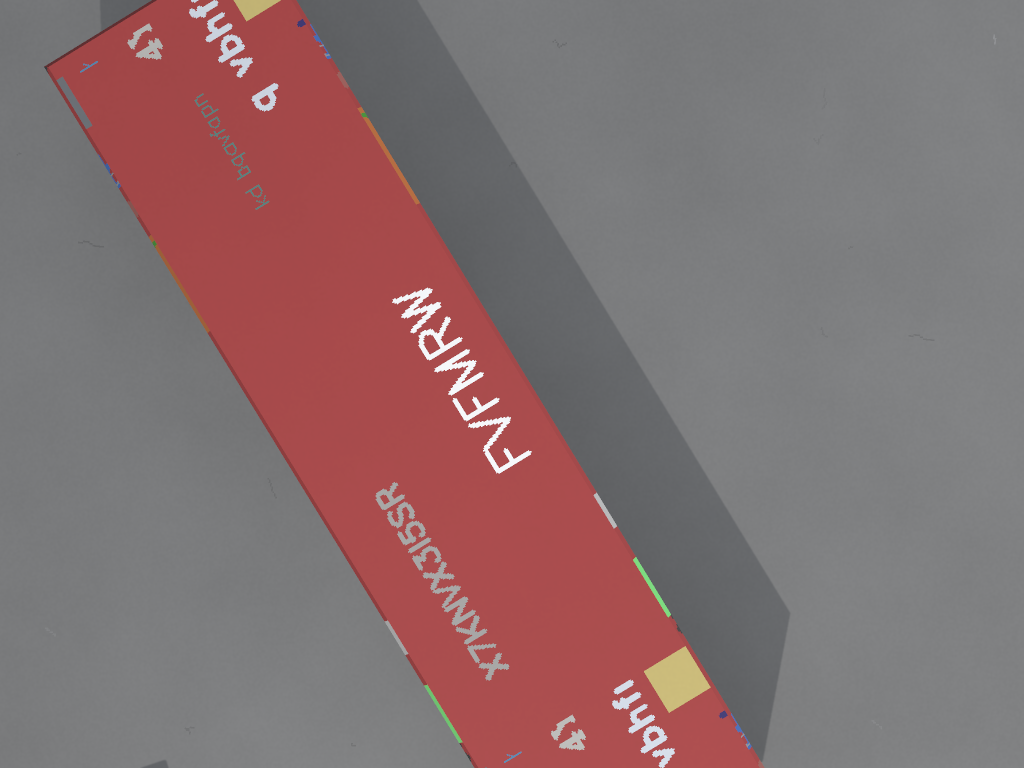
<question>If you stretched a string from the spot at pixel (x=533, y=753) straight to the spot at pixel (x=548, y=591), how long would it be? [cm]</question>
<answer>3.1 centimeters</answer>
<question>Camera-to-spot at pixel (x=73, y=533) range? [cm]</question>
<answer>27.9 centimeters</answer>
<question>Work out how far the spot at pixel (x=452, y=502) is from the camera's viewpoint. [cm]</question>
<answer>24.3 centimeters</answer>
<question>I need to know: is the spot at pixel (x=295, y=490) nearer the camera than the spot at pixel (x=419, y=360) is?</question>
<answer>No</answer>
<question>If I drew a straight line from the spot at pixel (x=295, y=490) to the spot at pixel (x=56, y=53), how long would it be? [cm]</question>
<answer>10.7 centimeters</answer>
